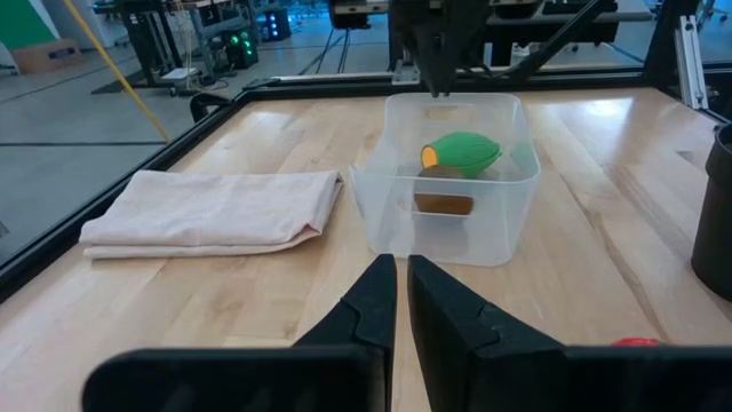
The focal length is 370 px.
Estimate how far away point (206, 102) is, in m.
0.648
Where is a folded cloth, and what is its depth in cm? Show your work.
Pixel: (217, 212)
Opposite edges: (102, 215), (331, 209)
Apparent size = sqrt((331 - 102)^2 + (215 - 209)^2) = 229 px
True size ≈ 22.3 cm
Depth = focal length * true size / apparent size = 370 * 22.3 / 229 = 36.0 cm
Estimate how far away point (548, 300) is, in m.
0.259
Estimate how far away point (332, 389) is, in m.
0.036
